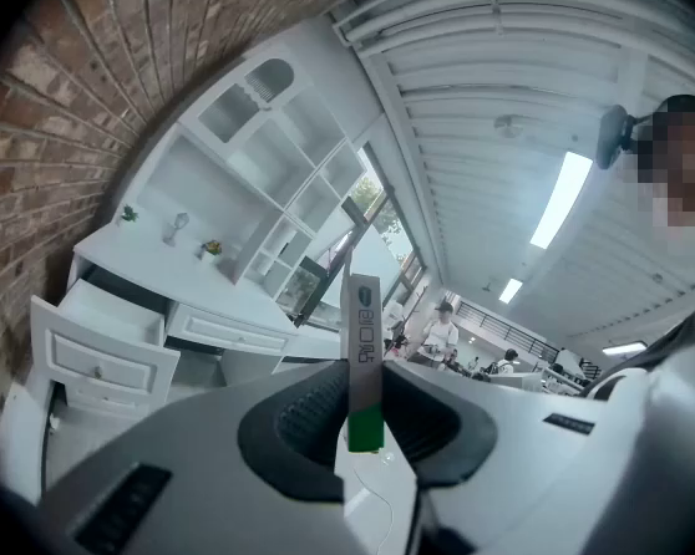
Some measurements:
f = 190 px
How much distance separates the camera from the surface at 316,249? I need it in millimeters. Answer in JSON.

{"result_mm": 2181}

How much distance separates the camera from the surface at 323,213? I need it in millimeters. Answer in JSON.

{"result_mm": 1267}

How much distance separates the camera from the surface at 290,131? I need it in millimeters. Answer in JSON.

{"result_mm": 1029}

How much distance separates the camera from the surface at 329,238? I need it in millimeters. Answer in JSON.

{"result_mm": 2222}

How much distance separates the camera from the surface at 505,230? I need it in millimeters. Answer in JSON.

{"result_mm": 2102}

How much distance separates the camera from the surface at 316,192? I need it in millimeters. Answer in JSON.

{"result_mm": 1330}

